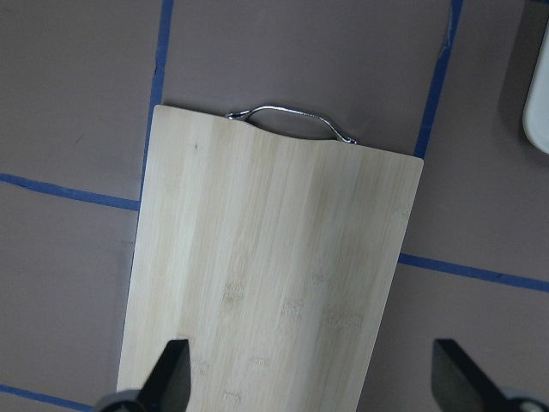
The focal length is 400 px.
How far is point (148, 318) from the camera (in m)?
0.39
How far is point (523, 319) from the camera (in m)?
0.37
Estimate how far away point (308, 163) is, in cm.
35.0
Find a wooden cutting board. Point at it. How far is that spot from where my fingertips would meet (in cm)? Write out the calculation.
Where the fingertips would meet: pixel (307, 350), depth ≈ 16.0 cm
Wooden cutting board: pixel (271, 233), depth ≈ 36.4 cm
Ahead = object depth - fingertip depth = 36.4 - 16.0 = 20.4 cm
Right of the fingertips ≈ -1.7 cm
Down from the fingertips ≈ -3.3 cm
Total distance = sqrt(ahead^2 + right^2 + down^2) = sqrt(20.4^2 + (-1.7)^2 + (-3.3)^2) = 20.7 cm
